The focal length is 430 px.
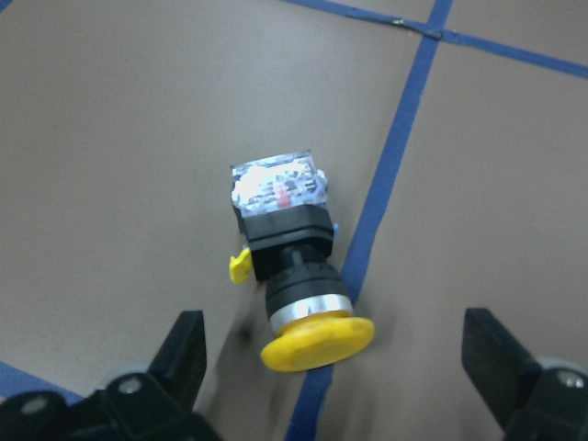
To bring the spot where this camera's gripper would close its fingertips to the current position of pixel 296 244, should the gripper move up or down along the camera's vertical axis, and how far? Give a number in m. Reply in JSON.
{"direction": "up", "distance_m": 0.029}

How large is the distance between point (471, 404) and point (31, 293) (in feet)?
0.570

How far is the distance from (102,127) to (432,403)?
191 millimetres

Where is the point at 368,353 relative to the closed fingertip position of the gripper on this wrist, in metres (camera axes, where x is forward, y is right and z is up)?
(0.003, 0.014, -0.012)

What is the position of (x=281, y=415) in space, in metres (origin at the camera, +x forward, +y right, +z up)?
(0.152, -0.007, -0.070)

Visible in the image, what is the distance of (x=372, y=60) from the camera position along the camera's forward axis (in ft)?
0.772

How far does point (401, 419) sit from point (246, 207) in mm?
94

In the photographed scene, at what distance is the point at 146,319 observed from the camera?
167 millimetres

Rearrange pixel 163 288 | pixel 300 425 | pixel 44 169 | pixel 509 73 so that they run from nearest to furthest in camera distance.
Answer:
1. pixel 300 425
2. pixel 163 288
3. pixel 44 169
4. pixel 509 73

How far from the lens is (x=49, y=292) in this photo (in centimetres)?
17.1

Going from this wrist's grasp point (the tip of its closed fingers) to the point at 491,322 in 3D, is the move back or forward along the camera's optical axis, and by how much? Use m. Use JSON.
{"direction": "back", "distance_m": 0.026}

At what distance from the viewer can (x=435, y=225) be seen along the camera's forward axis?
188mm

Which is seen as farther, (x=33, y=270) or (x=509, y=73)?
(x=509, y=73)

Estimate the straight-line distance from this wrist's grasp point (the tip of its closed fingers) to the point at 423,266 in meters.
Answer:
0.048

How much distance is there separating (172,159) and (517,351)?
0.527 ft

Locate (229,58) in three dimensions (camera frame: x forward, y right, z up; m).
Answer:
(0.234, -0.039, 0.087)

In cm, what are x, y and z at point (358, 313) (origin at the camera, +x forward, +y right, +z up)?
(17.0, 2.3, -3.7)

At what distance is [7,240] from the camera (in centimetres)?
18.2

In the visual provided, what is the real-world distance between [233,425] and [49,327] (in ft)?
0.266

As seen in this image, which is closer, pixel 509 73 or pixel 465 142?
pixel 465 142

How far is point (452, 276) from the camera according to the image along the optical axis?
0.582 ft

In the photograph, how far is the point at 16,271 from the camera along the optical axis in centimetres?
17.5

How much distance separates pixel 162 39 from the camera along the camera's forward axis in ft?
0.786

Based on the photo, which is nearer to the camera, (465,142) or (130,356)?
(130,356)

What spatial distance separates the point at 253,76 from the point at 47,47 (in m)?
0.116

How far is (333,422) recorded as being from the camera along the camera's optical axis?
0.496 ft

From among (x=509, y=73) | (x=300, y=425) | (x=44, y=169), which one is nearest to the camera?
(x=300, y=425)
